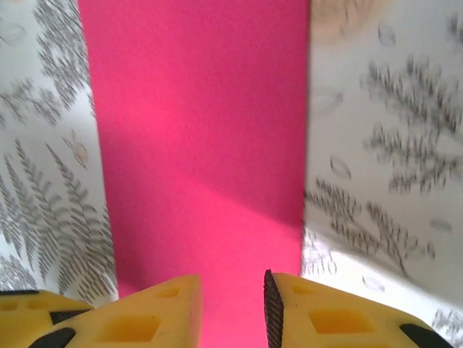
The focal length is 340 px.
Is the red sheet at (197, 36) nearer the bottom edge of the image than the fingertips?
No.
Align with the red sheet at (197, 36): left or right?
Left.
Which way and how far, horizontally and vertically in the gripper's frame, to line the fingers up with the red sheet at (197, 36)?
12 millimeters to the left, 61 millimeters up.
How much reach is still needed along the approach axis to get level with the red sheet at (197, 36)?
48 millimeters.
